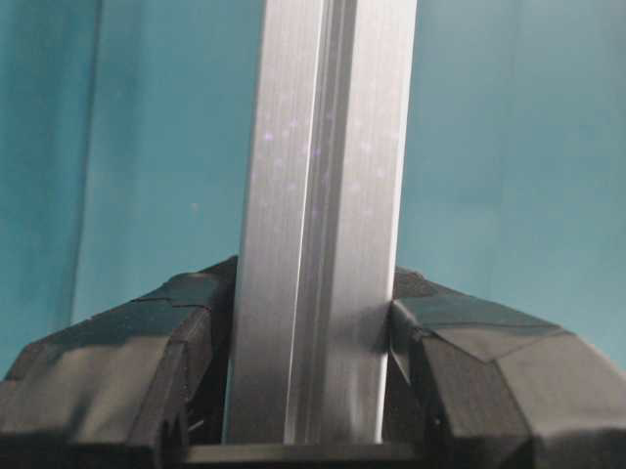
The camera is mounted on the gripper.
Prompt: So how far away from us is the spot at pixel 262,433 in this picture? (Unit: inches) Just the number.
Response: 4.5

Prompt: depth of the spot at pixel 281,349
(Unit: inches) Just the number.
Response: 4.5

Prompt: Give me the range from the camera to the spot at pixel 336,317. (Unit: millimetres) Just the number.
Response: 113

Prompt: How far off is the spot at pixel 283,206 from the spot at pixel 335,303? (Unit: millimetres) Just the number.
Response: 20

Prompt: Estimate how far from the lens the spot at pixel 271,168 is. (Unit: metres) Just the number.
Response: 0.113

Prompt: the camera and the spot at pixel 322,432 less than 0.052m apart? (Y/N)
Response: N.

